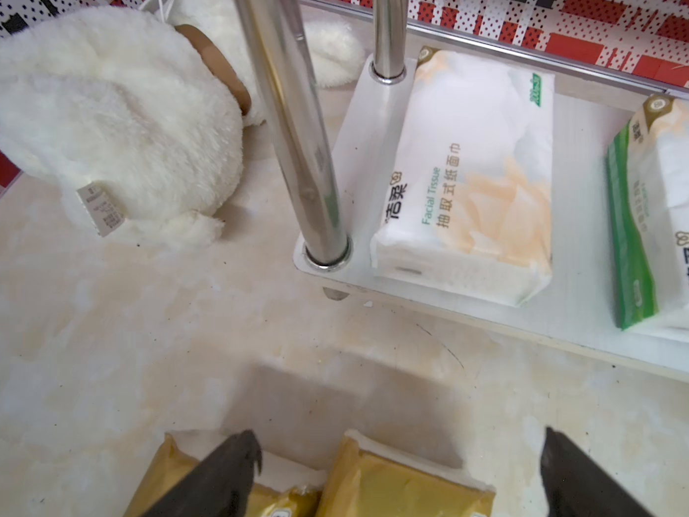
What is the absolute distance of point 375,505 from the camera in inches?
5.94

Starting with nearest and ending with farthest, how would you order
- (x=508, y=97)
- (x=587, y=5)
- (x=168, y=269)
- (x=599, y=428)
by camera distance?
(x=508, y=97)
(x=599, y=428)
(x=168, y=269)
(x=587, y=5)

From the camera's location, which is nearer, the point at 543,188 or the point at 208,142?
the point at 543,188

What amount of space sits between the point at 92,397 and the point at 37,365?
47 mm

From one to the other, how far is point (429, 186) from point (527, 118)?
0.076 metres

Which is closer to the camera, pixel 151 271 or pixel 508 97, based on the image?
pixel 508 97

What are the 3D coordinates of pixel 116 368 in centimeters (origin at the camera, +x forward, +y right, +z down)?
(26.5, -15.9, 7.4)

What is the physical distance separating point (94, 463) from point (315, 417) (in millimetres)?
141

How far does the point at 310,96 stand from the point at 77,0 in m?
0.454

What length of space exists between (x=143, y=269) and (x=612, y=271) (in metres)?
0.347

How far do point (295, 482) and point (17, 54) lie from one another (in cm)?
27.4

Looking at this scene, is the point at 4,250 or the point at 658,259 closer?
the point at 658,259

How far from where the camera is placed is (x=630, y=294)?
0.174m

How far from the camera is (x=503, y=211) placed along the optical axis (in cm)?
15.2

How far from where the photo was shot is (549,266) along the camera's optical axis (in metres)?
0.148

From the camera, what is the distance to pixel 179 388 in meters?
0.255

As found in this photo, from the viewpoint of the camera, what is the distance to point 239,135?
279 mm

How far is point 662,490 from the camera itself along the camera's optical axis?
199 millimetres

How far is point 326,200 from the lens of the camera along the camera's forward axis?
0.157 meters

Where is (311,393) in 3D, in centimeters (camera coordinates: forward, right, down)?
(24.5, -2.2, 9.1)

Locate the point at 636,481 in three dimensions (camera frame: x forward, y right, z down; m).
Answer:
(0.203, 0.203, 0.146)

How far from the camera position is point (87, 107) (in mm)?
212

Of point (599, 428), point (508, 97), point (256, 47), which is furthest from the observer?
point (599, 428)
